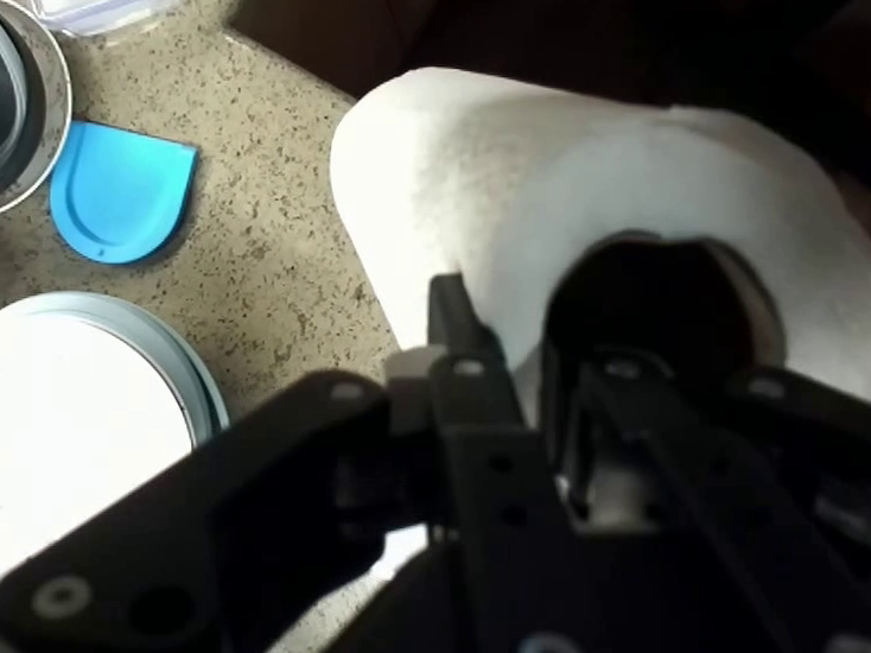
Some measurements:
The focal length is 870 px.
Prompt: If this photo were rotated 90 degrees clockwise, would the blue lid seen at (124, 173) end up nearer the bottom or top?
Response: Top.

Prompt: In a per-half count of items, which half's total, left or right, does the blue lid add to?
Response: Left.

